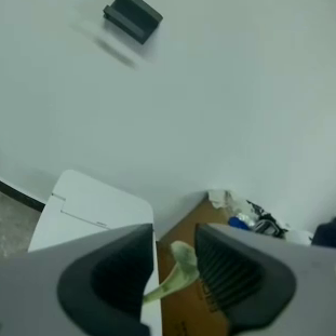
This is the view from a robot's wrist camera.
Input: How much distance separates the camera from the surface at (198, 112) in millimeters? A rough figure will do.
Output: 642 mm
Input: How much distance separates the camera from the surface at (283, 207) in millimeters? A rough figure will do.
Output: 1254 mm
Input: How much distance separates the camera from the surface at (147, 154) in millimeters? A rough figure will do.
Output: 717 mm
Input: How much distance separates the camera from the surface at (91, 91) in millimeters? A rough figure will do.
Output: 528 mm
